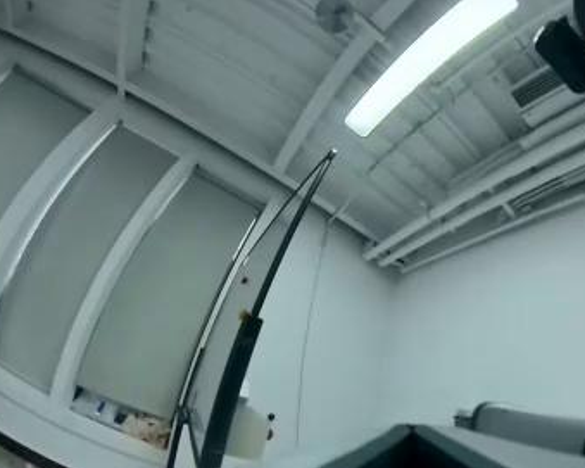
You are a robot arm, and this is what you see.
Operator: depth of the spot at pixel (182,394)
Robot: Around 5.3 ft
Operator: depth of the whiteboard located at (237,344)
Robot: Around 1.5 ft
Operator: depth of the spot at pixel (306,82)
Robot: Around 6.1 ft
